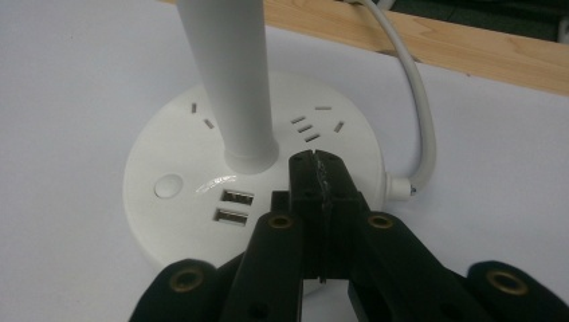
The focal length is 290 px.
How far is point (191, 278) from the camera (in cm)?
6.0
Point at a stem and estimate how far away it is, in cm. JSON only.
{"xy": [228, 81], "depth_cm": 9.0}
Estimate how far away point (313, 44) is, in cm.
22.7
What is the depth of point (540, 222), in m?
0.141
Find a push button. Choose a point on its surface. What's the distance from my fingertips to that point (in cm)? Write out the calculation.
Where the fingertips would meet: pixel (307, 177), depth: about 11.2 cm
Push button: pixel (167, 185), depth: about 12.5 cm
Ahead = object depth - fingertip depth = 12.5 - 11.2 = 1.3 cm
Right of the fingertips: about -5.9 cm
Down from the fingertips: about 0.4 cm
Straight-line distance = sqrt(ahead^2 + right^2 + down^2) = sqrt(1.3^2 + (-5.9)^2 + 0.4^2) = 6.1 cm
